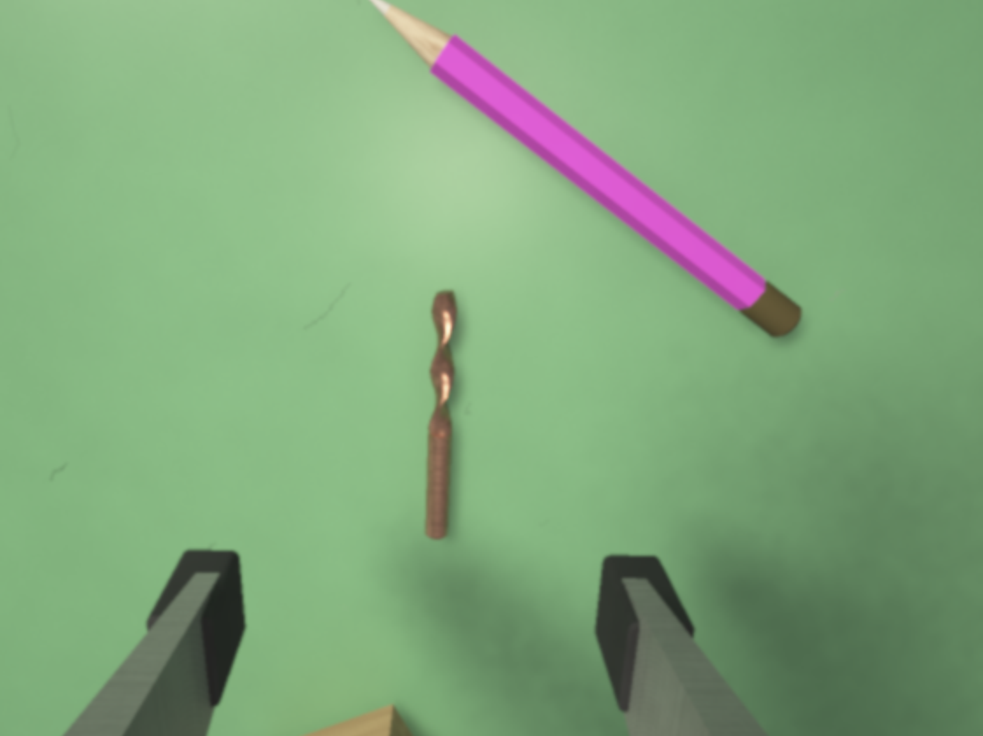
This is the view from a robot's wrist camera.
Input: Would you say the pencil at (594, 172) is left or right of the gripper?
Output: Right.
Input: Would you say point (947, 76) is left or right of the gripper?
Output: Right.
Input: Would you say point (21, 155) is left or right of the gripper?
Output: Left.
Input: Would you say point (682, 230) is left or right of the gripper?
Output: Right.
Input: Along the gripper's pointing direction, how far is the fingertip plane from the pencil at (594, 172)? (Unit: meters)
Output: 0.057 m.
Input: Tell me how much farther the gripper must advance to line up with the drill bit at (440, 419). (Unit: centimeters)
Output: 6.2 cm.
